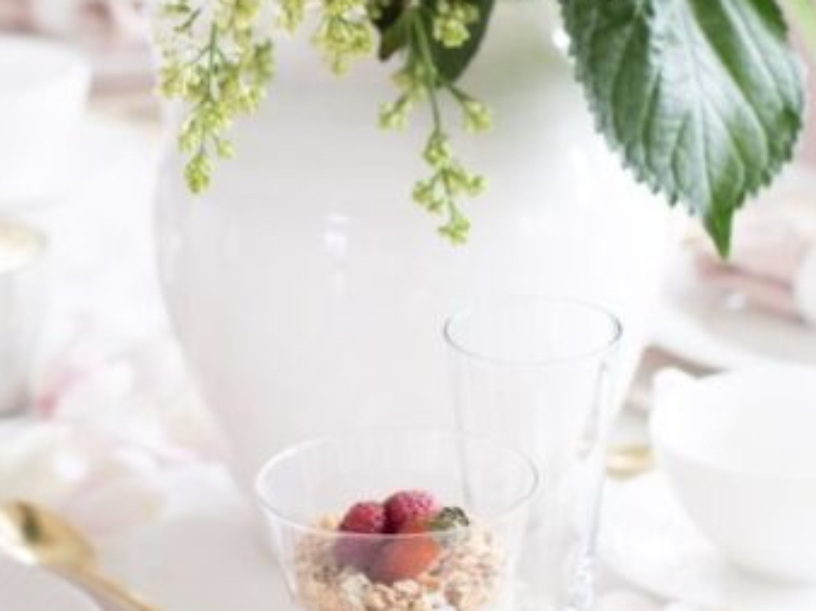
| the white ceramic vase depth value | 1.71 m |
